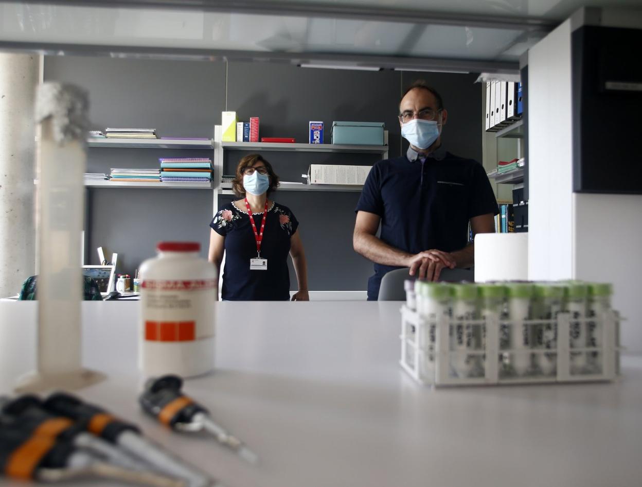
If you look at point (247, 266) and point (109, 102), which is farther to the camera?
point (109, 102)

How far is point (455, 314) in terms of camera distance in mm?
533

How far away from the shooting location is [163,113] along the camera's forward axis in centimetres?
373

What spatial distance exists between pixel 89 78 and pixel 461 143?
10.4 ft

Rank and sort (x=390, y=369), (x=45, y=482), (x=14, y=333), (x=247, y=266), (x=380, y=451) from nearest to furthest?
(x=45, y=482) → (x=380, y=451) → (x=390, y=369) → (x=14, y=333) → (x=247, y=266)

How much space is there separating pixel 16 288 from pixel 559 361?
354cm

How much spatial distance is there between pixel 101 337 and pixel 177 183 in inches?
112

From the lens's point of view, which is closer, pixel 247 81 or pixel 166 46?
pixel 166 46

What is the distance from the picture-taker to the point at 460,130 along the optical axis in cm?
399

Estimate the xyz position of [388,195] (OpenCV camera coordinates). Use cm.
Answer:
(30, -22, 206)

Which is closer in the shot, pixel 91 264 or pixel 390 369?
pixel 390 369

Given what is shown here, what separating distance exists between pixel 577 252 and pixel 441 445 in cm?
46

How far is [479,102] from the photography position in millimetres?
3994

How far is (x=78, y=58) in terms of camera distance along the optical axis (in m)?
3.63

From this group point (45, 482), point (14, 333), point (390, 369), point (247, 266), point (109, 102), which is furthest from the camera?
point (109, 102)

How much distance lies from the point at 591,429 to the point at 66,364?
1.77 ft

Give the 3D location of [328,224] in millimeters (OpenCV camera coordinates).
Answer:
(67, -157, 3818)

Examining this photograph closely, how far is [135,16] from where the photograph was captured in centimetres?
77

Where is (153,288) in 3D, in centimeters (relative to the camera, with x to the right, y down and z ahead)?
(-19, 5, 53)

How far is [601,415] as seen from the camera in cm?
46

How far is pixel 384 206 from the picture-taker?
2.10m

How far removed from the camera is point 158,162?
3680mm

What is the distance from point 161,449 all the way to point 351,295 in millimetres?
3458
